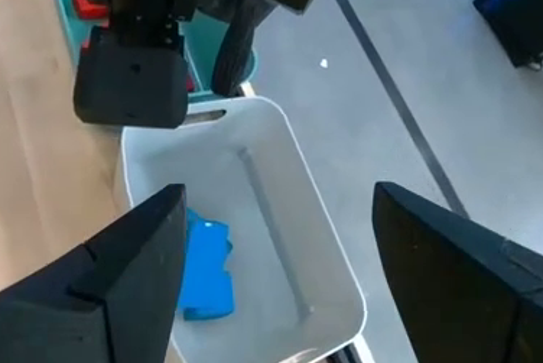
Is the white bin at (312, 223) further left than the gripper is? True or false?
false

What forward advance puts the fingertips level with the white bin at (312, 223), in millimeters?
225 millimeters

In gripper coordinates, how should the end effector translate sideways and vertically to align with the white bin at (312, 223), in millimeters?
right 45 millimeters; down 151 millimeters

